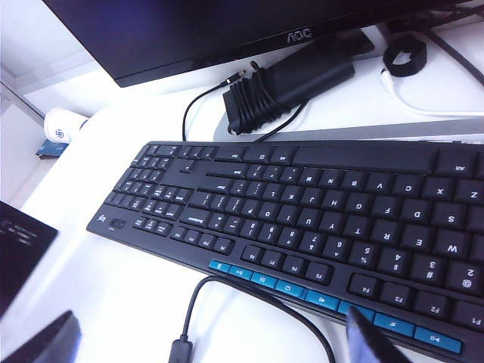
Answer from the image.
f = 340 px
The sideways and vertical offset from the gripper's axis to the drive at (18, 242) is 25 centimetres to the left and 18 centimetres down.
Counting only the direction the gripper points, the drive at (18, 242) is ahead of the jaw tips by 22 centimetres.
